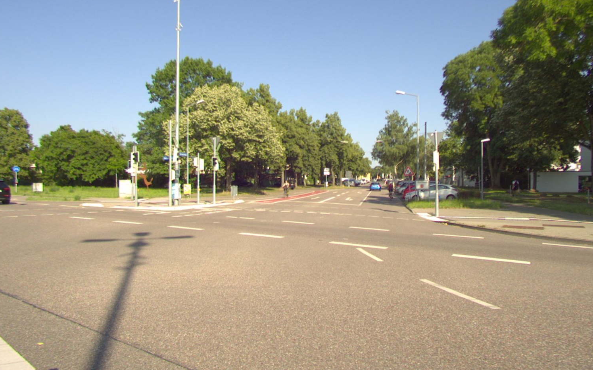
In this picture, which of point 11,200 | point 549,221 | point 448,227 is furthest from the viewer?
point 11,200

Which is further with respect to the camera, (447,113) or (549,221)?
(447,113)

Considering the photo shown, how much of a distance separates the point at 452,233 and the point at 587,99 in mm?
24853

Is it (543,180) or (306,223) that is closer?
(306,223)

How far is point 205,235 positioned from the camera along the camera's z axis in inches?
437

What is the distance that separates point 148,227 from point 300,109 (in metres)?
61.1

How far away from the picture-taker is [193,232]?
11588mm

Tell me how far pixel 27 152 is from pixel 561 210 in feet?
290

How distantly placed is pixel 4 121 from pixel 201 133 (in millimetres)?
58402

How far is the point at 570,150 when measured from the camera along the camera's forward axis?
161ft

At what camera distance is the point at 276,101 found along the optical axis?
53.3 m

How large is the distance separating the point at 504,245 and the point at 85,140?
7226cm

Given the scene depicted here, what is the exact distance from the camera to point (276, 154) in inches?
1608

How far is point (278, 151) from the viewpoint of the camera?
134ft

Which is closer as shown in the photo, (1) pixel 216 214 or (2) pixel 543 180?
(1) pixel 216 214

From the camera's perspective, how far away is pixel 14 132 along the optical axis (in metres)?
76.2

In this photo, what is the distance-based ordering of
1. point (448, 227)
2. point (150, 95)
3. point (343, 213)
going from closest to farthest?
point (448, 227) → point (343, 213) → point (150, 95)

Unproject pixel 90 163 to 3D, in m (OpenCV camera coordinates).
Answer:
(-35.15, -3.64, 67.19)

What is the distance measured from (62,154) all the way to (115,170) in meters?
9.89

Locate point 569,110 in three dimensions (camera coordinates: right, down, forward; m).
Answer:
(22.15, -5.90, 32.02)

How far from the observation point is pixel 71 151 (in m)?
65.4

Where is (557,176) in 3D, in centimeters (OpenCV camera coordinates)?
(3381, -108, 5137)

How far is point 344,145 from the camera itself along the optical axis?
2971 inches
